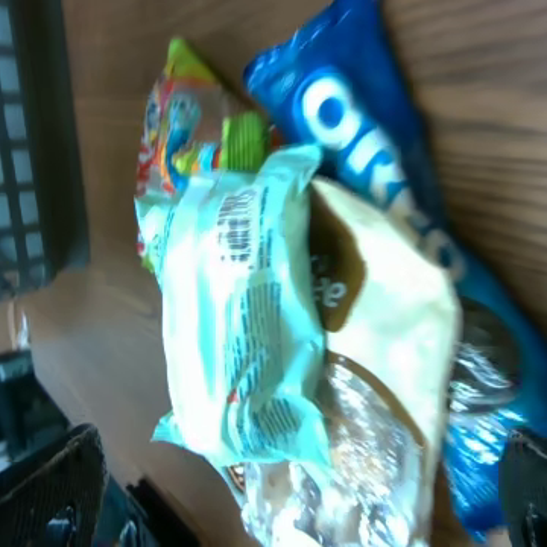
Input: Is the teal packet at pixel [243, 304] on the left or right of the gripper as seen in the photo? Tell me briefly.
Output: Left, that's it.
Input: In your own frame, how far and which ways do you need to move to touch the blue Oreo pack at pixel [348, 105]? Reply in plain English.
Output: 0.016 metres to the right, 0.053 metres up and 0.104 metres forward, relative to the hand.
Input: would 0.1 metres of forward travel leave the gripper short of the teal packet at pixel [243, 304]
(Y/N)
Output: N.
